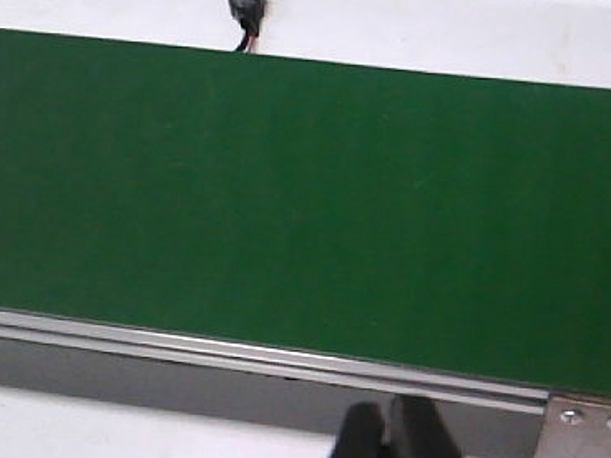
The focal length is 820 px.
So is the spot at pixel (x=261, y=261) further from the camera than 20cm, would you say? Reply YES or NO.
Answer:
YES
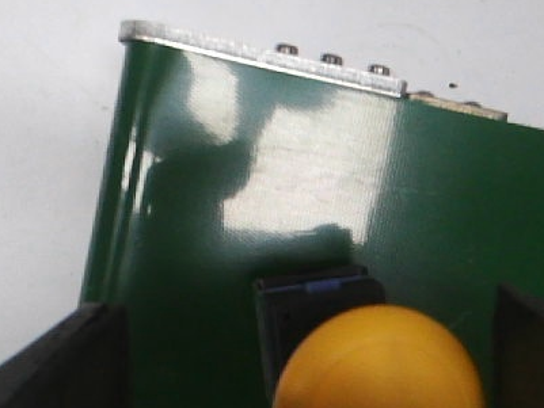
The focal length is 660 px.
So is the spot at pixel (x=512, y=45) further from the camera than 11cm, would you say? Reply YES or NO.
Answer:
YES
